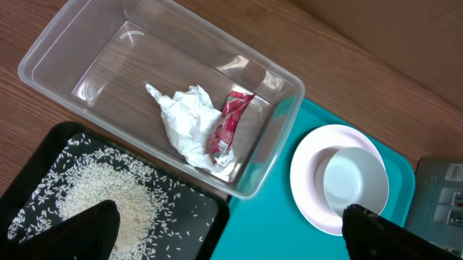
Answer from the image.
Can you confirm the round whitish-pink plate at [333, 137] lies to the right of the end effector?
1: Yes
2: No
Answer: 1
Sideways distance, fingertips to the teal serving tray at [269, 233]?
1: left 6.0 cm
2: right 6.0 cm
Answer: 2
how far ahead of the gripper tips is the red wrapper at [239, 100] along its axis
1: 66.8 cm
2: 146.7 cm
3: 13.9 cm
4: 30.4 cm
Answer: 4
Looking at this frame, how far are the fingertips from the white tissue?
1: 26.4 cm
2: 41.8 cm
Answer: 1
